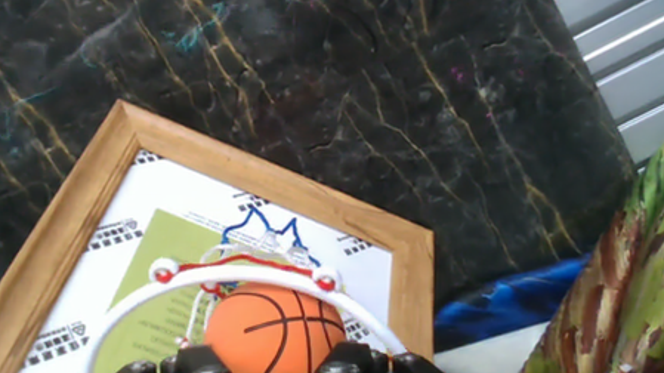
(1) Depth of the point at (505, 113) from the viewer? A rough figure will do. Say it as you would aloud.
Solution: Fifty-one centimetres
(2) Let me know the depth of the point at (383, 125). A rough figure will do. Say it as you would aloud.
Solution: Fifty centimetres
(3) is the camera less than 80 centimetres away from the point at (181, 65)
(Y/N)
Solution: Y
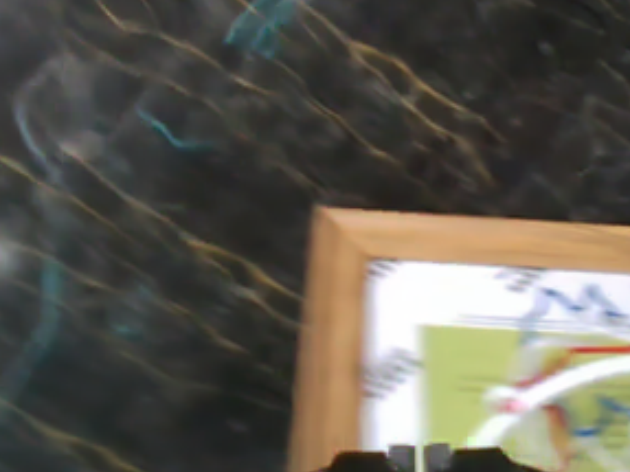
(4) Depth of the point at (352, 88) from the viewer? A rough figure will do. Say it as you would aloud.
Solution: Fifty-five centimetres
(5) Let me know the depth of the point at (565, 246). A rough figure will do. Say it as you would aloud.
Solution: Fifty-five centimetres
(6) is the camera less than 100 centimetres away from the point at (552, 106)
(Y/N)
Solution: Y
